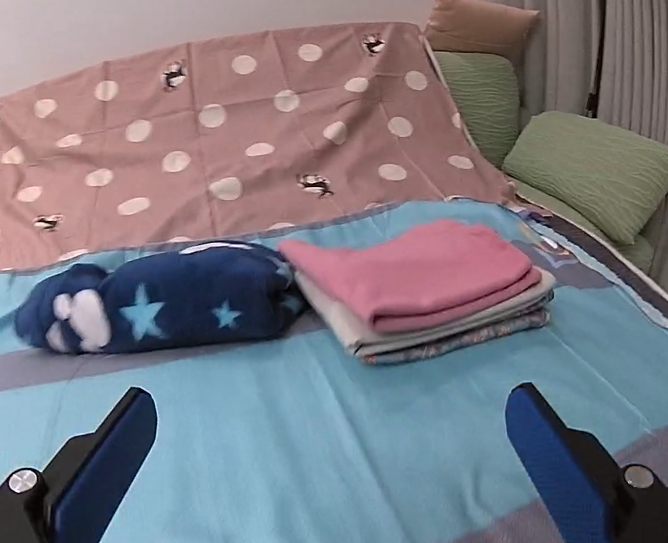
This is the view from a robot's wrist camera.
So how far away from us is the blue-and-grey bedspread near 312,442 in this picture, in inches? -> The camera is separated from the blue-and-grey bedspread near 312,442 by 10.8 inches.
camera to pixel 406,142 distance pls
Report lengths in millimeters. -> Seen from the camera, pixel 406,142 lies at a depth of 1063 millimeters.
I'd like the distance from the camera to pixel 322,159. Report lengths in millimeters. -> In this image, the depth of pixel 322,159 is roughly 975 millimeters.
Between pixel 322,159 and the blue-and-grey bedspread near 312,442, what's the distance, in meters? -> As the crow flies, pixel 322,159 to the blue-and-grey bedspread near 312,442 is 0.797 meters.
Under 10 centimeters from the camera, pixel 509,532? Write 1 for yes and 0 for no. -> 0
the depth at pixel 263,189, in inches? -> The camera sees pixel 263,189 at a depth of 34.3 inches.
